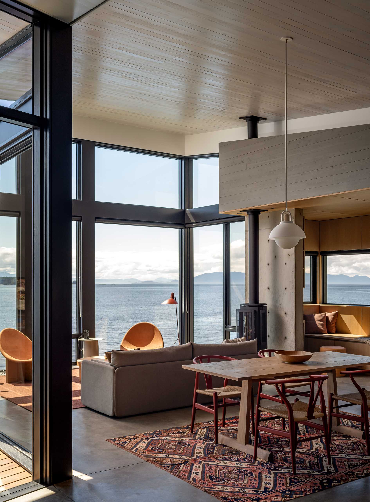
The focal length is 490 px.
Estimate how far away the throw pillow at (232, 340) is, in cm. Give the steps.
Opposite edges: (222, 341), (246, 339)
Actual size ≈ 32.2 cm
Size in pixels = √((246 − 222)² + (341 − 339)²) = 24 px
Distance = focal length × actual size ÷ size in pixels = 490 × 32.2 ÷ 24 = 657.4 cm
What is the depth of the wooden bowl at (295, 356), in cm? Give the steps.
Opposite edges: (274, 355), (312, 355)
Actual size ≈ 36.5 cm
Size in pixels = 312 − 274 = 38 px
Distance = focal length × actual size ÷ size in pixels = 490 × 36.5 ÷ 38 = 470.7 cm
